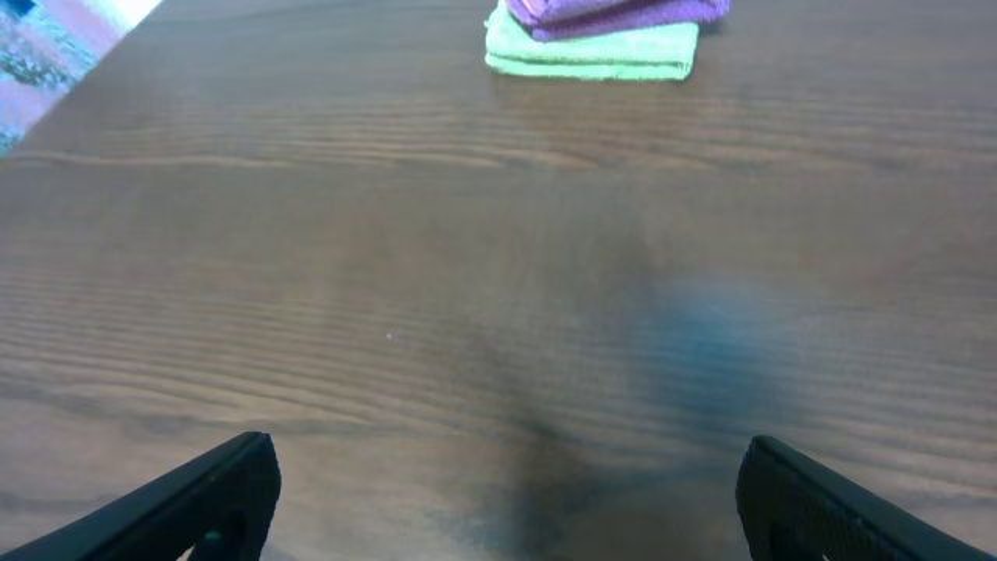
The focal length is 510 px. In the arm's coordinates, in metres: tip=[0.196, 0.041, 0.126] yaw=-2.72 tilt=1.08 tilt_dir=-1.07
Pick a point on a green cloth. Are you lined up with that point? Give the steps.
Green cloth: pixel (648, 53)
Spot straight below the gripper: (546, 555)
Offset right in the picture: about 0.086 m
Offset up in the picture: about 0.308 m
Picture right, in the arm's axes = (cos(yaw), sin(yaw)) = (cos(-2.72), sin(-2.72)) = (-0.912, -0.409)
Picture up, in the arm's axes = (-sin(yaw), cos(yaw)) = (0.409, -0.912)
Move = offset right * picture right + offset up * picture up = 0.086 * (-0.912, -0.409) + 0.308 * (0.409, -0.912) = (0.048, -0.316) m
Goal = tip + move = (0.196, 0.041) + (0.048, -0.316) = (0.244, -0.275) m
Distance to move = sqrt(0.048^2 + (-0.316)^2) = 0.320 m
Lined up (within 0.02 m)? 0.320 >= 0.02, so no
